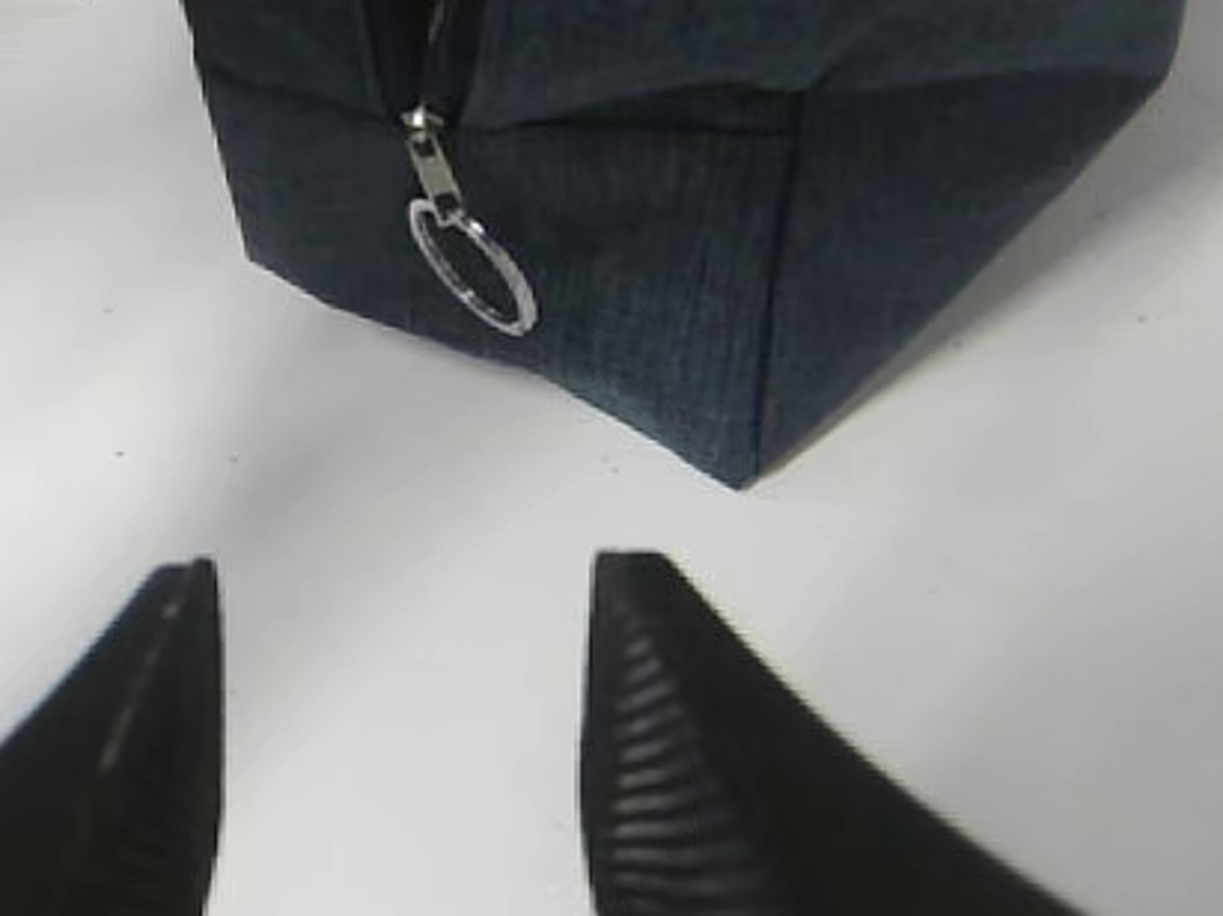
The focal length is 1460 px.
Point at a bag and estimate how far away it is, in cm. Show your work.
Pixel: (659, 120)
Endpoints: (206, 87), (1156, 87)
Apparent size = 1156 - 206 = 950 px
Real size ~ 15.3 cm
Distance from the camera = focal length * real size / apparent size = 1460 * 15.3 / 950 = 23.5 cm
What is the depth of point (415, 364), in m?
0.328
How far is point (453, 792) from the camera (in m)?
0.276
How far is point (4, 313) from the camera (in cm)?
37.2
